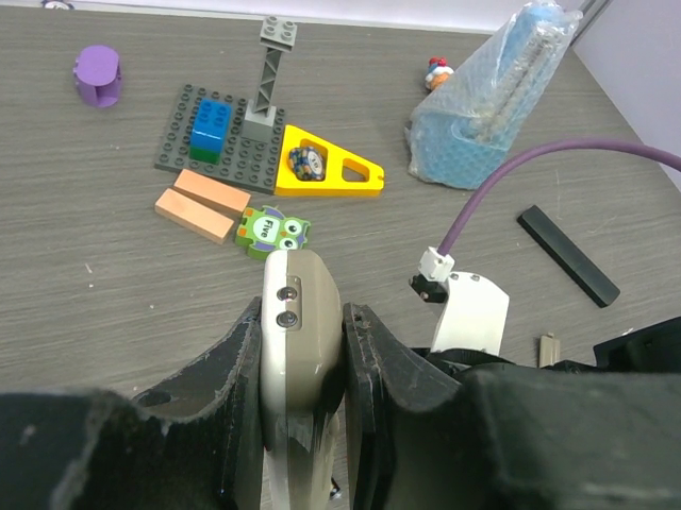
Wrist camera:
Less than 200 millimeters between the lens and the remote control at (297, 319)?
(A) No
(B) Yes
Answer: B
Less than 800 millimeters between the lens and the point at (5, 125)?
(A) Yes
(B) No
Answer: A
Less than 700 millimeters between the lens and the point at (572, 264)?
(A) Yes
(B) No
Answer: A
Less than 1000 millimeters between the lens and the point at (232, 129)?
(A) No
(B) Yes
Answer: B
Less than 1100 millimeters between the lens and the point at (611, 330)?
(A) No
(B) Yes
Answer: B
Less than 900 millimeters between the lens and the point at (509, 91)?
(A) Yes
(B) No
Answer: A
